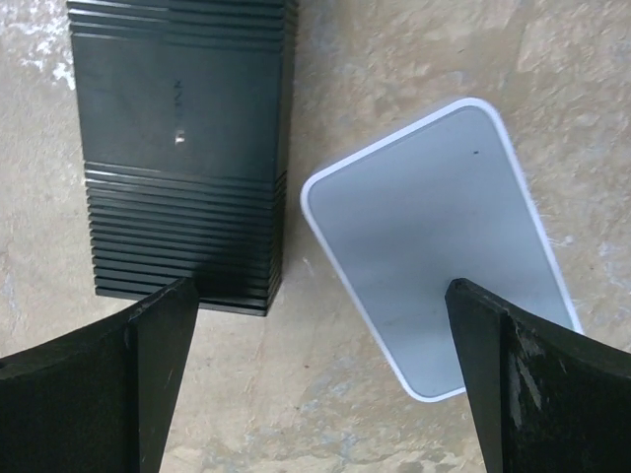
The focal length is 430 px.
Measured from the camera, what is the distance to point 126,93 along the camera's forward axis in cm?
13.4

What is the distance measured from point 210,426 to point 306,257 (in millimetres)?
106

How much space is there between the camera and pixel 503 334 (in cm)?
10.2

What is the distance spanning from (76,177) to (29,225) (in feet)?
0.109

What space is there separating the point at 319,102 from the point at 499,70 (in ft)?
0.206

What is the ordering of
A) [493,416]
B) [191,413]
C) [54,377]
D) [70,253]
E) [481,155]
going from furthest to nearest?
[191,413] → [70,253] → [481,155] → [493,416] → [54,377]

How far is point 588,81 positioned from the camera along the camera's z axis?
0.470 feet

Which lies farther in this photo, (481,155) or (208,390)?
(208,390)

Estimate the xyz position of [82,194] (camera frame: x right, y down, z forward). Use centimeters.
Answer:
(-9.5, -1.7, 17.6)

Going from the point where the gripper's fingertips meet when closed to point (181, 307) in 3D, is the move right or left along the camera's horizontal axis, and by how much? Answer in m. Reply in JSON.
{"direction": "left", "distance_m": 0.044}

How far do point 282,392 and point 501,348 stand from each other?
0.415 ft

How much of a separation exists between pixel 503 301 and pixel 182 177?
0.350ft

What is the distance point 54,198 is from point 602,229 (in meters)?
0.219

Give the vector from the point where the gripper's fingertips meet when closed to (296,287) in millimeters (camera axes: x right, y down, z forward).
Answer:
(-10, -7, 34)

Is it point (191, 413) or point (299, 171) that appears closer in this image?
point (299, 171)

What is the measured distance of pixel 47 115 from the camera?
0.166m

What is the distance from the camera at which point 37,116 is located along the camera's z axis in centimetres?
16.7

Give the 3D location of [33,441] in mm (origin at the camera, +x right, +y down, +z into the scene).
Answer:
(-44, 32, 66)

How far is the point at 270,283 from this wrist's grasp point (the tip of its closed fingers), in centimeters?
2.2

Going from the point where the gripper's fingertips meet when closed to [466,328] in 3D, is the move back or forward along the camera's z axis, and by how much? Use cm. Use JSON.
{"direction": "back", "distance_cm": 2.0}

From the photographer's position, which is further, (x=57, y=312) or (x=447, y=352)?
(x=57, y=312)

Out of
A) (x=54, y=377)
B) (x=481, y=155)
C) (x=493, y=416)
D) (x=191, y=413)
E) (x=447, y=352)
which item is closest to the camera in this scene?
(x=54, y=377)

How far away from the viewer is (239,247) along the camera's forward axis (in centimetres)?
14.8

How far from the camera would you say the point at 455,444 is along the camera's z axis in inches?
8.03

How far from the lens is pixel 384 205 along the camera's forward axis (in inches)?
5.62

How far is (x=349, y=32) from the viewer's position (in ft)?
0.478

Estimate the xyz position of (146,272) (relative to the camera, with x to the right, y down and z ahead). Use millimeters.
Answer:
(-61, 13, 155)
